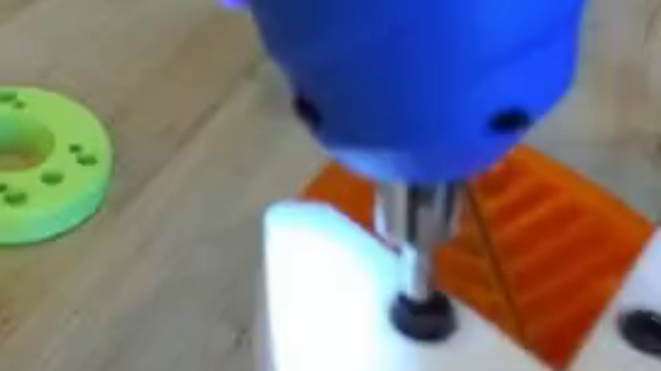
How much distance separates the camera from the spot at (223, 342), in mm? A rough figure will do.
350 millimetres
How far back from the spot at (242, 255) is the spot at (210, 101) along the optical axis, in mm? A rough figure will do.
76 millimetres
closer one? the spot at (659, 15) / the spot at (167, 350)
the spot at (167, 350)
